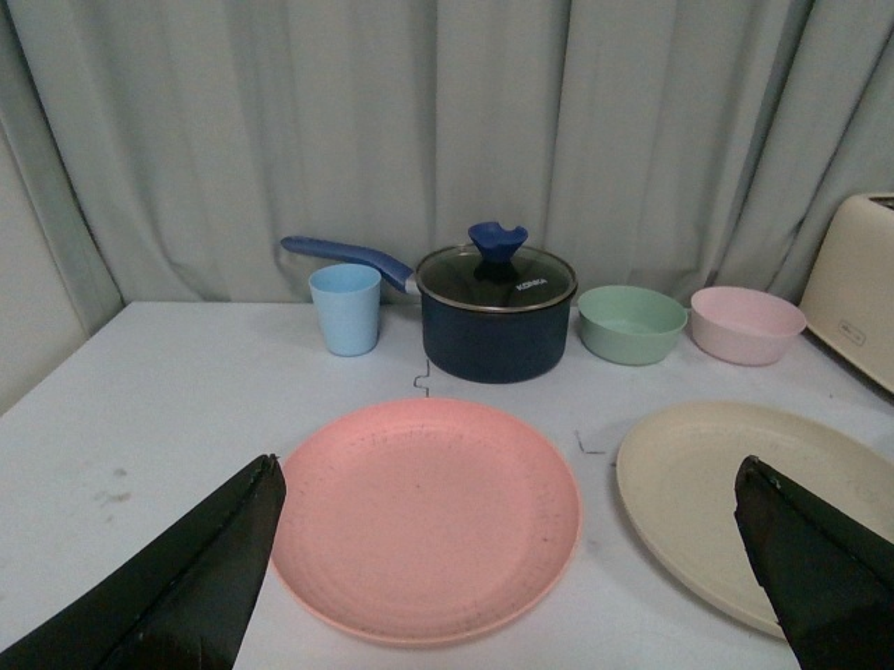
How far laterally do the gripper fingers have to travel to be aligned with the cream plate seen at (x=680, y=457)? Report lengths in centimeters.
19.1 right
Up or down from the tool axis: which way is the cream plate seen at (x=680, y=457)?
down
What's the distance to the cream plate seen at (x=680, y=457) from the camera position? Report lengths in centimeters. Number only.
47.3
